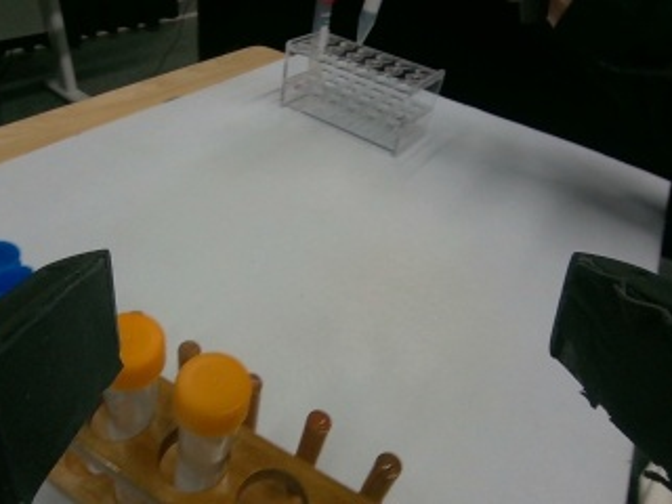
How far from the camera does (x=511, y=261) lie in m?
0.389

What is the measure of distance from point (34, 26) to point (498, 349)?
1873 millimetres

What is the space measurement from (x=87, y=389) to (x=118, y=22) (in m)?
2.621

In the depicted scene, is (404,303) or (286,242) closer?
(404,303)

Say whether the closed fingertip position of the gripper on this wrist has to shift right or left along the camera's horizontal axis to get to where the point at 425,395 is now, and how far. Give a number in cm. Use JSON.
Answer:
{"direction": "right", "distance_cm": 5.4}

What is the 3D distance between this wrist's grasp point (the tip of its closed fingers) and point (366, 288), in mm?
224

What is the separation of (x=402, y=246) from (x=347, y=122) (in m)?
0.207

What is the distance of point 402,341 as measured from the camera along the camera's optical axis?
0.305 m

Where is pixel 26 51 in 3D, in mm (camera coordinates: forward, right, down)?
(1873, -1363, -886)

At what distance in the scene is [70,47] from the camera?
2023mm

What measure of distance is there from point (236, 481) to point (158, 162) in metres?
0.337

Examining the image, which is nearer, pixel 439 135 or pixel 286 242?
pixel 286 242

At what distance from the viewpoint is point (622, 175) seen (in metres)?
0.541

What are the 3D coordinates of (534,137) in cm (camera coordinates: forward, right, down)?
(58.0, 24.0, -14.0)

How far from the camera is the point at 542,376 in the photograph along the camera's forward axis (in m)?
0.305

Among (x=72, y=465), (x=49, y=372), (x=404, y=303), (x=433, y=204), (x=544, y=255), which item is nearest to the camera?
(x=49, y=372)

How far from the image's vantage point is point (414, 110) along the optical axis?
0.504 m

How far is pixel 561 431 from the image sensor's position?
0.911 ft

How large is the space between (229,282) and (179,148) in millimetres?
187

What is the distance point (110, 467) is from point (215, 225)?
24.1cm

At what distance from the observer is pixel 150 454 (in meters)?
0.141

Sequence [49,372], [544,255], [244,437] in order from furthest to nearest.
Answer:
[544,255], [244,437], [49,372]

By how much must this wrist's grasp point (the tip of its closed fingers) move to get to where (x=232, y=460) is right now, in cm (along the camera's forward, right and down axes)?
(3.2, -3.2, 6.0)

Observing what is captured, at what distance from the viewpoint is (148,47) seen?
217.6cm

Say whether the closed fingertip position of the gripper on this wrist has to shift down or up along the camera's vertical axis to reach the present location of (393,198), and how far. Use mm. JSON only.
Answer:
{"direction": "up", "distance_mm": 57}

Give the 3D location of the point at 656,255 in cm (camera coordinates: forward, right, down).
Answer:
(43.1, 28.2, 0.3)

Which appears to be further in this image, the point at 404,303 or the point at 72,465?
the point at 404,303
